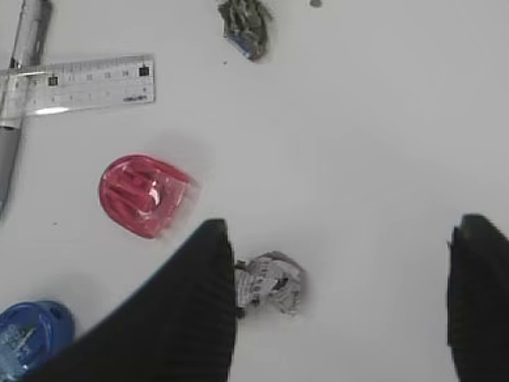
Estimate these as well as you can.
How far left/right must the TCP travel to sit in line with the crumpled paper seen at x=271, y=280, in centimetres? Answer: 2.8 cm to the left
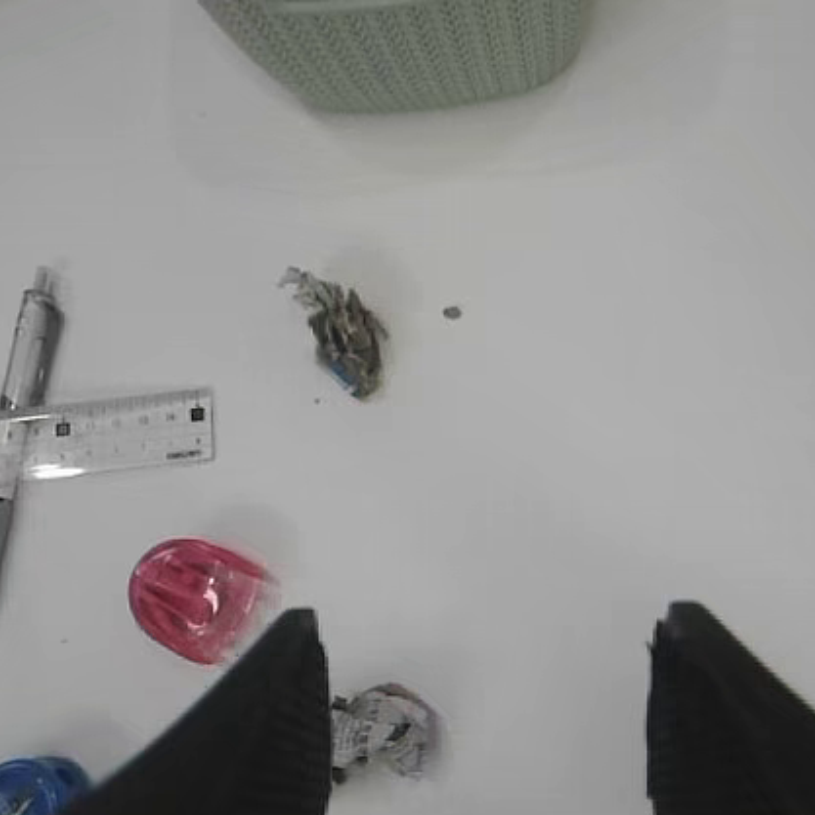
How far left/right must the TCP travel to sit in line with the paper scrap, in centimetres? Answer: 2.8 cm to the left
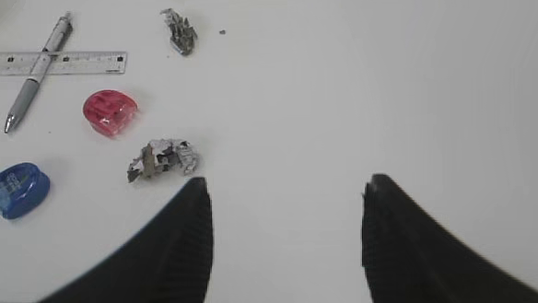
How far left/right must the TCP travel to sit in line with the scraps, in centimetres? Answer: 9.1 cm to the left
